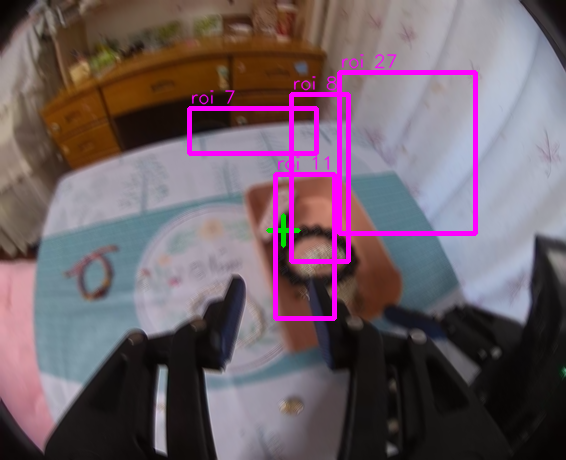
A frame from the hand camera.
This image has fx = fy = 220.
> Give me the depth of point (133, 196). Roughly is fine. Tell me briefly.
The z-distance from the camera to point (133, 196) is 0.27 m.
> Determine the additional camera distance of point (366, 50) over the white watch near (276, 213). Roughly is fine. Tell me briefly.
Depth-wise, point (366, 50) exceeds the white watch near (276, 213) by 0.26 m.
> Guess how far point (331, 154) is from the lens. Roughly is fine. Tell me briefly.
Point (331, 154) has a depth from the camera of 0.36 m.
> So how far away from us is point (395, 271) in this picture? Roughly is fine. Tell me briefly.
The photo places point (395, 271) at a depth of 0.20 m.
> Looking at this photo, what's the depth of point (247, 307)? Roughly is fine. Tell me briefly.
The distance between the lens and point (247, 307) is 0.21 m.
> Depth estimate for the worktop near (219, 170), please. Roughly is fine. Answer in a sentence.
The photo places the worktop near (219, 170) at a depth of 0.31 m.
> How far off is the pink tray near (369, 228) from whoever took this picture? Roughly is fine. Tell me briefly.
The depth of the pink tray near (369, 228) is 0.23 m.
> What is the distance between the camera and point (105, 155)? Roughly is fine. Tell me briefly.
The photo places point (105, 155) at a depth of 0.70 m.
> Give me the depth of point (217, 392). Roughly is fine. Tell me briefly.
Along the camera's viewing axis, point (217, 392) is 0.16 m out.
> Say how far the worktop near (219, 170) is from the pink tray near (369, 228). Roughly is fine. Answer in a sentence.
The actual distance between the worktop near (219, 170) and the pink tray near (369, 228) is close to 0.22 m.
